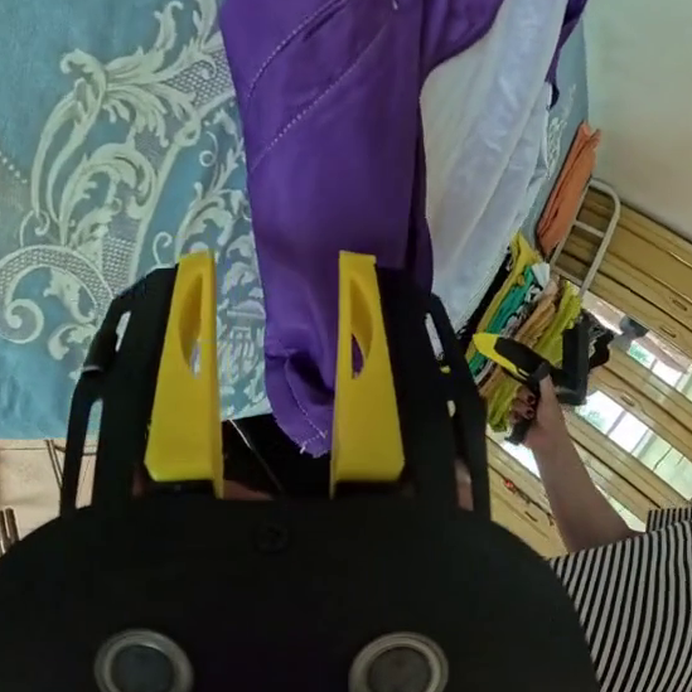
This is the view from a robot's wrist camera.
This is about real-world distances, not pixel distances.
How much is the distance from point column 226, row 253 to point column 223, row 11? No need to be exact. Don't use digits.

six inches

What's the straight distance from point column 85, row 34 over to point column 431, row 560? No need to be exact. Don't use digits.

eight inches

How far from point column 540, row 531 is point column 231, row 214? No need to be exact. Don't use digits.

eighty-eight inches

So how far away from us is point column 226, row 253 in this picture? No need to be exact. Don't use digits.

nine inches

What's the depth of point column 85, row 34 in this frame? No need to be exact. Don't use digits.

three inches

